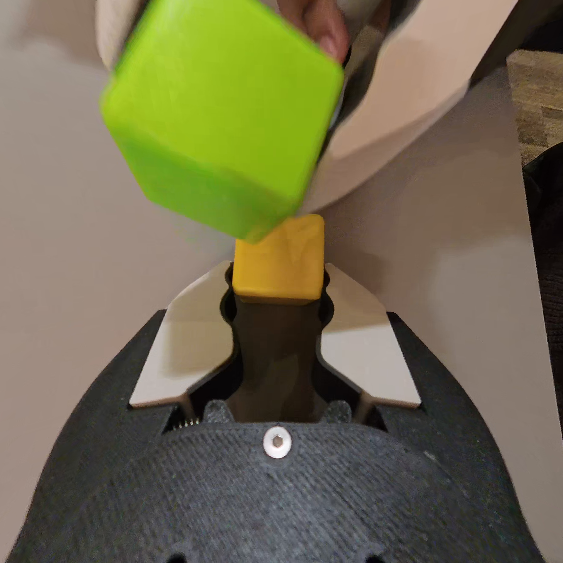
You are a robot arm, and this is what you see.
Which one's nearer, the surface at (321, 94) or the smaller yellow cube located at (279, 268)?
The surface at (321, 94) is closest.

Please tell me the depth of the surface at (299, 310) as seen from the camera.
0.148 m or so.

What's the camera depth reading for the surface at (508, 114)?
That's 0.200 m.

